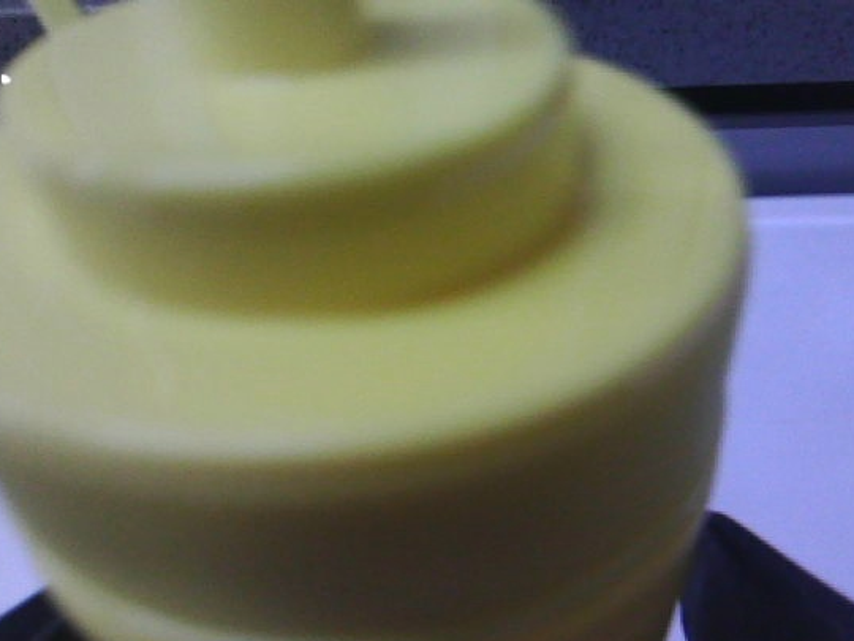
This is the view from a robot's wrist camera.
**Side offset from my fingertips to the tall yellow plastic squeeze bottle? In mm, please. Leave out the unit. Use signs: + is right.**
-13

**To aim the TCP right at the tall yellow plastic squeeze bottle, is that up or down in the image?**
up

